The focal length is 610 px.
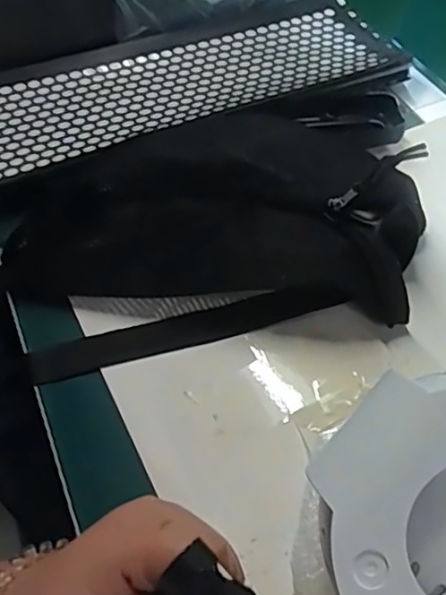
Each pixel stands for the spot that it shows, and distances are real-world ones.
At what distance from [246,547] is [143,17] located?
48.0cm

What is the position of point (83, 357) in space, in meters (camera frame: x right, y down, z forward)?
(-0.082, 0.037, 0.391)

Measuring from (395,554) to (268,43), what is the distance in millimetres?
475

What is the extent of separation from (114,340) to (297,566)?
0.612 ft

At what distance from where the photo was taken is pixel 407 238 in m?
0.377

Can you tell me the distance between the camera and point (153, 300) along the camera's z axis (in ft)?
1.325

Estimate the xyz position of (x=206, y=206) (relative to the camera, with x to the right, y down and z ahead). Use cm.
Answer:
(-0.8, -5.9, 39.6)

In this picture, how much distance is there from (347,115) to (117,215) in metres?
0.214

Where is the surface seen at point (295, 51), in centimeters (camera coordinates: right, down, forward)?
(6.8, -21.9, 53.6)

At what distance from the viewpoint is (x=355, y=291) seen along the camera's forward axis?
380mm

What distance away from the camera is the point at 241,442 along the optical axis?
1.122ft

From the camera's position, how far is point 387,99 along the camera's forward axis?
47.8 centimetres

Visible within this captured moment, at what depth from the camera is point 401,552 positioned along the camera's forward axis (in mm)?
177

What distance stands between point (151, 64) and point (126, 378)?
11.99 inches

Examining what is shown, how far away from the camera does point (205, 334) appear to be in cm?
38.7

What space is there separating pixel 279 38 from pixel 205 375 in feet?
1.100

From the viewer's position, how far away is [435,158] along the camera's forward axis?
444mm

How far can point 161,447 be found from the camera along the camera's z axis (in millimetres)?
347
